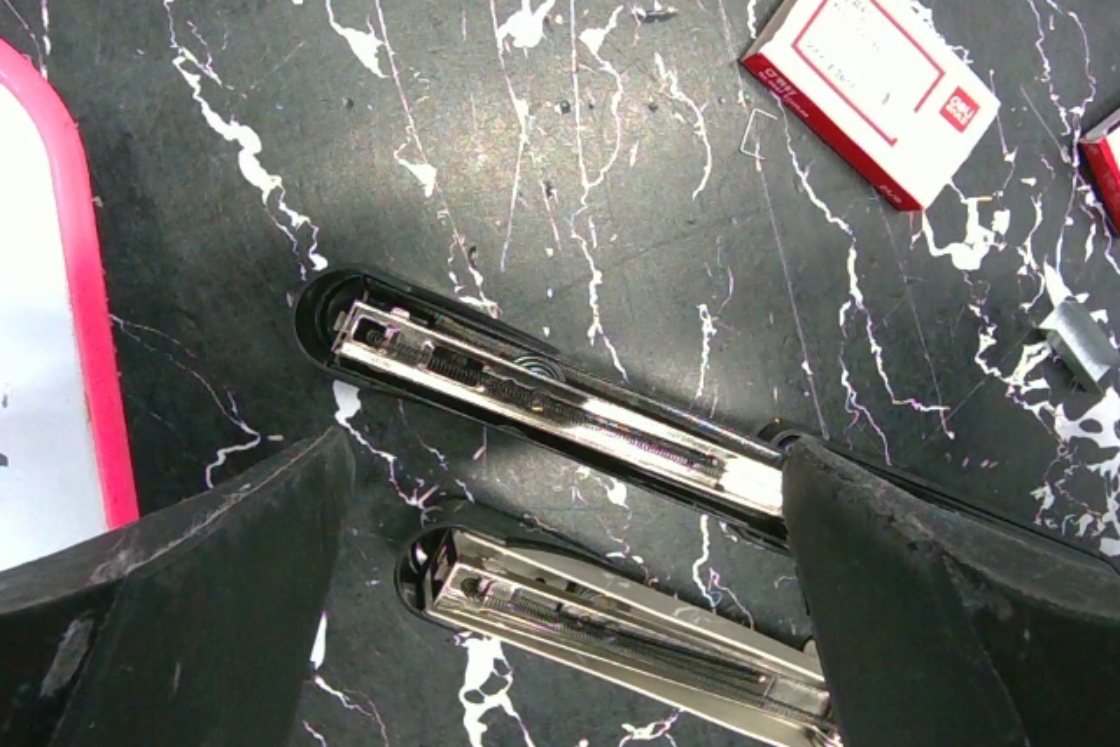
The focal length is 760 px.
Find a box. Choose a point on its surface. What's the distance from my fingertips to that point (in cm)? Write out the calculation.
Where the fingertips would meet: pixel (560, 449), depth ~ 14.9 cm
Box: pixel (861, 70), depth ~ 20.7 cm
Forward = object depth - fingertip depth = 20.7 - 14.9 = 5.8 cm
Right of the fingertips ~ 8.2 cm
Down from the fingertips ~ -9.7 cm
Distance = sqrt(forward**2 + right**2 + down**2) = sqrt(5.8**2 + 8.2**2 + (-9.7)**2) = 14.0 cm
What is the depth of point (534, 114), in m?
0.200
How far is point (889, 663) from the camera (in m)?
0.097
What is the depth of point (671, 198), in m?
0.212
